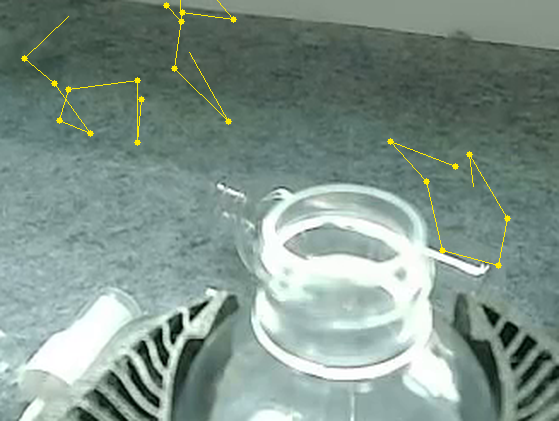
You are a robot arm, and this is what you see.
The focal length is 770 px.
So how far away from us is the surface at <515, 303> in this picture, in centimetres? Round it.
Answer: ~28 cm
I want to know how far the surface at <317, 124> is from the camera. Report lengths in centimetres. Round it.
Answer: ~38 cm
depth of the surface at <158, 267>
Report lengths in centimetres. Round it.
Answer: ~31 cm
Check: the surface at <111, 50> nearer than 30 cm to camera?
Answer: no
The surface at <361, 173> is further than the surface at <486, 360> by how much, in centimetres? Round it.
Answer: ~24 cm
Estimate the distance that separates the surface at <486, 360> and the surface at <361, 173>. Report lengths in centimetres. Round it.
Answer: ~25 cm
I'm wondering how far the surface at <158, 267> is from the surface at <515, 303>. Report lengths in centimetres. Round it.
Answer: ~14 cm
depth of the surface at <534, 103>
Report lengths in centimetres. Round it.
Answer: ~39 cm
